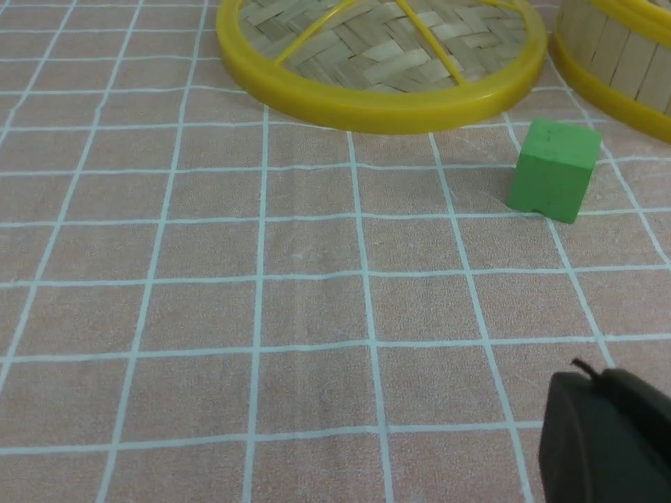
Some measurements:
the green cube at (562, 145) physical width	0.033 metres
